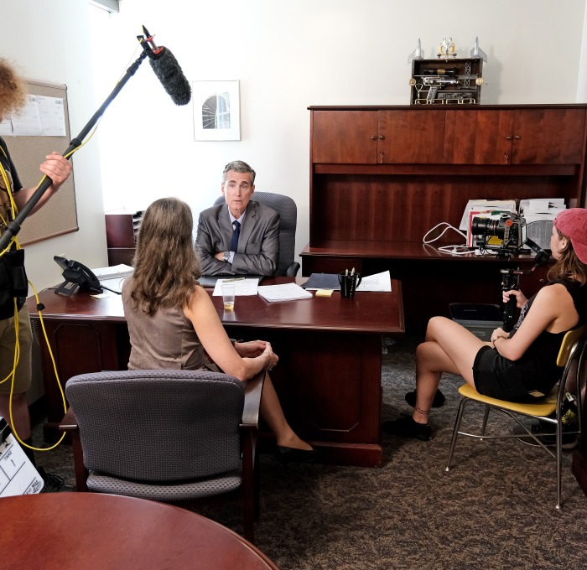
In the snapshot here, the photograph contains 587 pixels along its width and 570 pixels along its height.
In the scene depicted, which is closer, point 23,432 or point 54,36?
point 23,432

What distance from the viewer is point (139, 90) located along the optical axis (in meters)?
4.59

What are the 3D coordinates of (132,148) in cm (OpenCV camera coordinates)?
(-130, -110, 469)

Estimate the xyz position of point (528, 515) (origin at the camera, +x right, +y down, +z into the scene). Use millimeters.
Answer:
(918, 902, 2271)

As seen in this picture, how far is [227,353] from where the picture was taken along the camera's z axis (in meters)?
1.94

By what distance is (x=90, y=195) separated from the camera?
382cm

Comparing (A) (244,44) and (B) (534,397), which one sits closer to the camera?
(B) (534,397)

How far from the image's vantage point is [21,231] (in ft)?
10.0

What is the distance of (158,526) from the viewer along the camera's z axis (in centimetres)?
105

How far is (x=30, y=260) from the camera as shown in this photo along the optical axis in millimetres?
3143

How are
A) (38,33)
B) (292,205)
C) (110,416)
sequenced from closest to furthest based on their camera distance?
(110,416) < (38,33) < (292,205)

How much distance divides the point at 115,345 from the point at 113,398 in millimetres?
1270

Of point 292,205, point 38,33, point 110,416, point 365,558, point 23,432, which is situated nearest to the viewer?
point 110,416

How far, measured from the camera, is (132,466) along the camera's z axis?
162cm

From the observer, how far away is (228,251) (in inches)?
140

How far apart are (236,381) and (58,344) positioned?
1.57 m

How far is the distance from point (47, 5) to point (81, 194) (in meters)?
1.08

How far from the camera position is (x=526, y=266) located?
12.7 feet

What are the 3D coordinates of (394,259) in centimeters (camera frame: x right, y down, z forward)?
(69, -17, 397)

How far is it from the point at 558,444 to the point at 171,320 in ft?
5.22

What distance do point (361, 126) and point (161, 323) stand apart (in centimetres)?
261

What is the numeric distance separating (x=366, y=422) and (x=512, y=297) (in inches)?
35.1

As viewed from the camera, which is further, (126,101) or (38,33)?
(126,101)
